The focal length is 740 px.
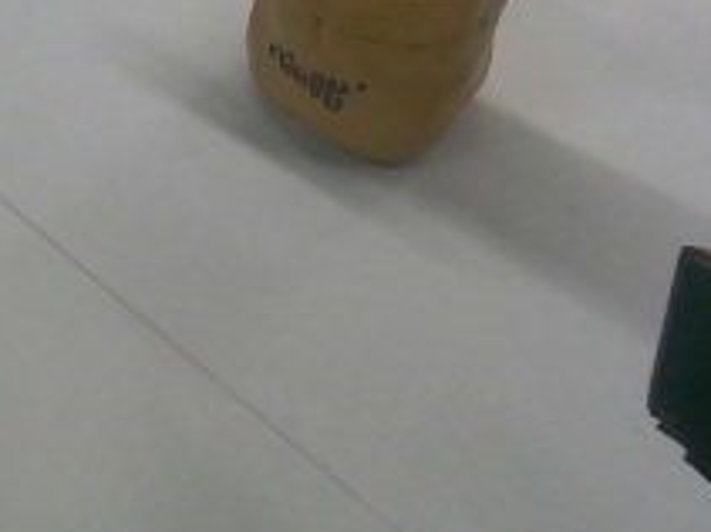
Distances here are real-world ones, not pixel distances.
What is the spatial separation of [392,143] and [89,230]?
0.106 meters

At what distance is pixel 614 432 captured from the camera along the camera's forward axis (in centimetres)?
22.2

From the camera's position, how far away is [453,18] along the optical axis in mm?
204

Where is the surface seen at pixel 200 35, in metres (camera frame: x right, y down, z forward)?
(-0.063, -0.094, 0.288)

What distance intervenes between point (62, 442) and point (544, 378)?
14.2cm

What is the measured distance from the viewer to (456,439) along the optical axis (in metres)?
0.217

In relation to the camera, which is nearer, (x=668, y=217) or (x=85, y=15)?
(x=668, y=217)

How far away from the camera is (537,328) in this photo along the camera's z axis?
0.236m

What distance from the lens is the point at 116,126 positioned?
0.262m

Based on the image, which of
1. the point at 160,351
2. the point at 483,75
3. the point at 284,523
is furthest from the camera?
the point at 483,75

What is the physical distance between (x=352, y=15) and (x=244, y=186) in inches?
2.94

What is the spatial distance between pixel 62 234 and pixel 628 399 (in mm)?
183

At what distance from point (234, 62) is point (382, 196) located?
0.274 ft

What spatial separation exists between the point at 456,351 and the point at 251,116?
113mm

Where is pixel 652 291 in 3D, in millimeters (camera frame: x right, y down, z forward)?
(89, 7, 246)

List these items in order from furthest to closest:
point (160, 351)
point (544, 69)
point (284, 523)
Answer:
point (544, 69), point (160, 351), point (284, 523)

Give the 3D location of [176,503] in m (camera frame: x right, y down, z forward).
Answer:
(-0.049, 0.066, 0.200)

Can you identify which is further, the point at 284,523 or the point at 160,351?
the point at 160,351

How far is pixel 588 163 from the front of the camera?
269 millimetres

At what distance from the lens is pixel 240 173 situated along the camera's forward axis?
10.07 inches

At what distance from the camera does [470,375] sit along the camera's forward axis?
0.227m

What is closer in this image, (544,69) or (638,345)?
(638,345)

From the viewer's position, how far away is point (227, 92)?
27.4 cm
